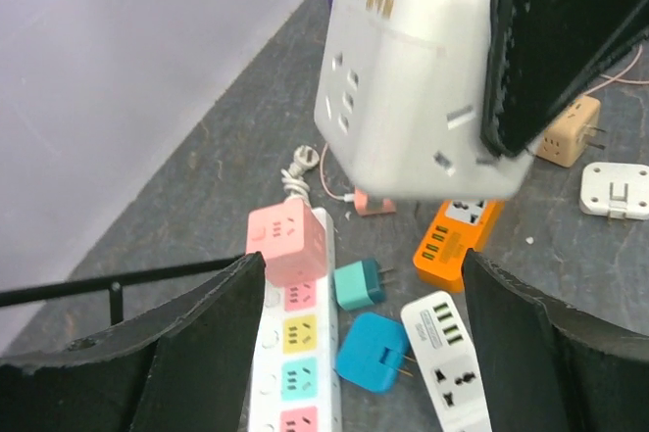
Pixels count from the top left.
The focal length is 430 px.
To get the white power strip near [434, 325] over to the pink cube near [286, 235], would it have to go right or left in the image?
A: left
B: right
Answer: A
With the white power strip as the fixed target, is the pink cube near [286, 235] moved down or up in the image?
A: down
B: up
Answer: A
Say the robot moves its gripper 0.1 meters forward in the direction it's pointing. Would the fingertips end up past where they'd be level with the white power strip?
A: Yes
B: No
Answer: A
